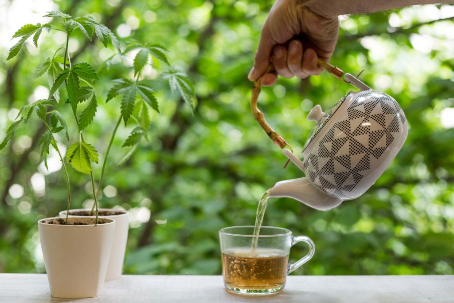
What depth would a depth sensor at the camera report for the glass teacup? Answer in metres. Round it.
Answer: 0.82 m
How far does the camera sit from the white ceramic teapot? Answer in metres. Round it.
Answer: 0.74 m
What's the camera depth reading for the plant stem near 78,127? Answer in metres. Round it.
Answer: 0.78 m
Estimate depth: the white flower pot near 76,254. Answer in metres. Round it.
Answer: 0.78 m
From the camera's point of view, is the spot at pixel 370,136 more than 0.3 m away?
Answer: yes
